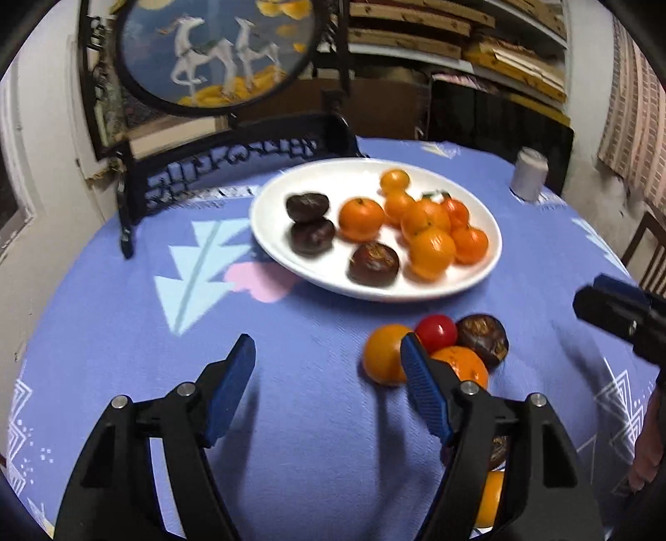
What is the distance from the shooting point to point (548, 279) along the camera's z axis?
21.4cm

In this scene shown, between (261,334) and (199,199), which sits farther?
(199,199)

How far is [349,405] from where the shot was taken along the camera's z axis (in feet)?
0.459

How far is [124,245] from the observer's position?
23.3 centimetres

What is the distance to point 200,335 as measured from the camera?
0.569ft

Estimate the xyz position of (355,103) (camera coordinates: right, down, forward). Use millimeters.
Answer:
(107, -709, 912)

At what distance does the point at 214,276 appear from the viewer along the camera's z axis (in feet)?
0.719

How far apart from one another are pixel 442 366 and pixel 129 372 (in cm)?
21.1

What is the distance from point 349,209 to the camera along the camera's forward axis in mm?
224

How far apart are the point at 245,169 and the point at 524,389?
0.432 m

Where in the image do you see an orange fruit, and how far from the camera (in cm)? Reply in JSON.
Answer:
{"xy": [383, 354], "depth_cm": 13.4}

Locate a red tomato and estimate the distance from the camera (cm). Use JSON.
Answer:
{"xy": [436, 332], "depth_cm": 15.0}

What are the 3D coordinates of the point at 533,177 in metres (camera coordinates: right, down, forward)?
(0.357, -0.165, 0.320)

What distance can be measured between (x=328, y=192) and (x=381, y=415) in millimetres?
259

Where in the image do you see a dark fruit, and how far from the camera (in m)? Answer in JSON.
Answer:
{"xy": [483, 339], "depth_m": 0.146}

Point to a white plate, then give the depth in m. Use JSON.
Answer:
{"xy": [375, 294], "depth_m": 0.158}

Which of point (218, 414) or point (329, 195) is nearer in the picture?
point (218, 414)

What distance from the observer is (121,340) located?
0.162 metres

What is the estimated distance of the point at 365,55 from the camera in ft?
2.670

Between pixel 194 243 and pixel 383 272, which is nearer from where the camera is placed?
pixel 383 272

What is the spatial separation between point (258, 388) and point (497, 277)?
0.235m
